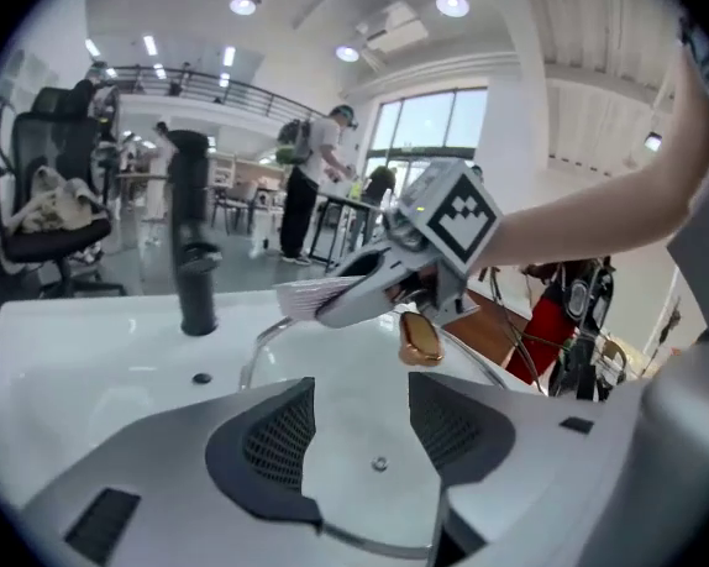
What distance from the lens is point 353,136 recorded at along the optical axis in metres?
4.88

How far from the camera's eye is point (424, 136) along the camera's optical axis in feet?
11.78

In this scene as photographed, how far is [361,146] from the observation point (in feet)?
15.57

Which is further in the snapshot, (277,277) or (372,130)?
(372,130)

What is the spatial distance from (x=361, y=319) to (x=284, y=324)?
0.11 m

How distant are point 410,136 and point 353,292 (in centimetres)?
540.8

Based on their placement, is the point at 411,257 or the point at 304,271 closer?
the point at 411,257

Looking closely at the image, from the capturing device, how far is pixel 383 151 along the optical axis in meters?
4.48

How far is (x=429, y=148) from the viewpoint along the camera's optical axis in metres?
3.55

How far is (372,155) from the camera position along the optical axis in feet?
15.67

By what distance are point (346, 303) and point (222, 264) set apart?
5.534 feet

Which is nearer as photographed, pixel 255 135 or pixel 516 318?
pixel 516 318

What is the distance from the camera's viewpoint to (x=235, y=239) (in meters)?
2.12

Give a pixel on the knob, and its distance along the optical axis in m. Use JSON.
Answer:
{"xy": [419, 337], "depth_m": 0.149}

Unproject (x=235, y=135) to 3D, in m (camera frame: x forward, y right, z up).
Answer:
(3.637, -3.153, 3.874)

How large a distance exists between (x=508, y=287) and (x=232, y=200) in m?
3.15

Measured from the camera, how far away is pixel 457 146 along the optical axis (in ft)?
10.14

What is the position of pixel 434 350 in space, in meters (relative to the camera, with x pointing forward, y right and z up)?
(0.138, 0.064, -0.054)
